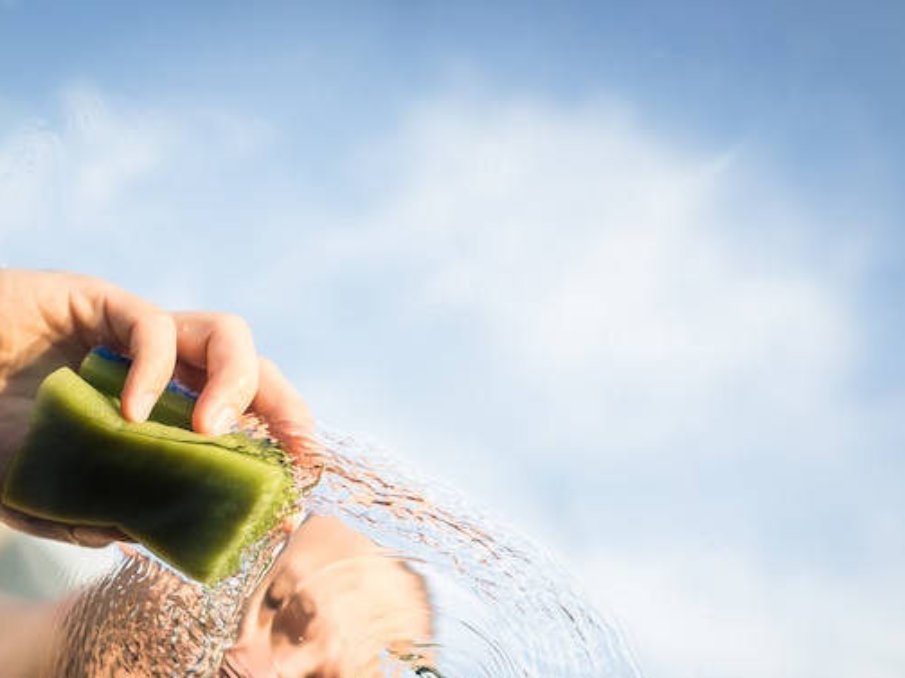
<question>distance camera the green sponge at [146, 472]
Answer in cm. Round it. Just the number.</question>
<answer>52</answer>
